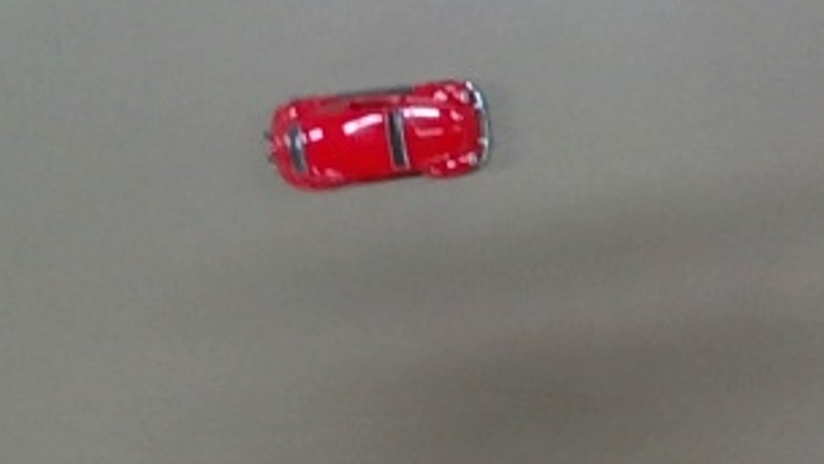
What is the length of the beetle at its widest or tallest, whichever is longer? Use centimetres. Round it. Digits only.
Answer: 11
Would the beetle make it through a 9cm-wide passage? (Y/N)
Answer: Y
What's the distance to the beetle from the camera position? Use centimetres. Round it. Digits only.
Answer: 51
